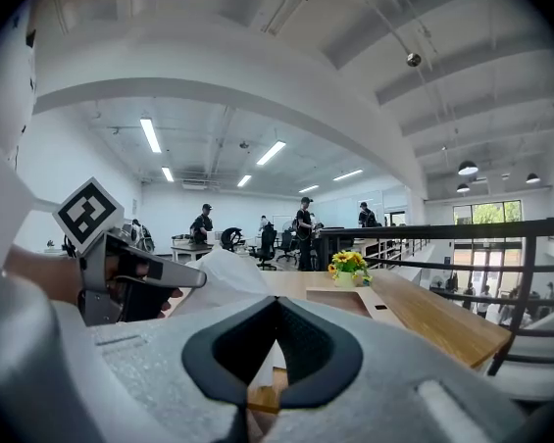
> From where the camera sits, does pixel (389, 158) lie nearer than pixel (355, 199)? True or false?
True.
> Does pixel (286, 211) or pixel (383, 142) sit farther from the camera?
pixel (286, 211)
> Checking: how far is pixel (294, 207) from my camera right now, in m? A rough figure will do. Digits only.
6.3
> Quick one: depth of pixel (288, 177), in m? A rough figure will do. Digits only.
6.0
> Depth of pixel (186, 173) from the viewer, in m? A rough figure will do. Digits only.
5.1
